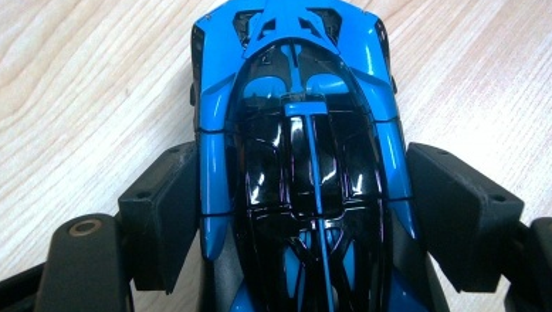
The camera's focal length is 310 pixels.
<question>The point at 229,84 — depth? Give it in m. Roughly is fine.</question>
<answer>roughly 0.09 meters</answer>
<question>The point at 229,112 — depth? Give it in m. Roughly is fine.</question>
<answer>roughly 0.09 meters</answer>
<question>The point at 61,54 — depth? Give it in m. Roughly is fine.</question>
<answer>roughly 0.15 meters</answer>
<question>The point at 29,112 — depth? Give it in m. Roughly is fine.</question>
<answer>roughly 0.14 meters</answer>
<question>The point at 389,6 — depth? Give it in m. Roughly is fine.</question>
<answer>roughly 0.16 meters</answer>
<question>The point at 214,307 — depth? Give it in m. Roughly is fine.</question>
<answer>roughly 0.08 meters</answer>
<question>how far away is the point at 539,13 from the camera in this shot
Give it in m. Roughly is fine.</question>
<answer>roughly 0.16 meters</answer>
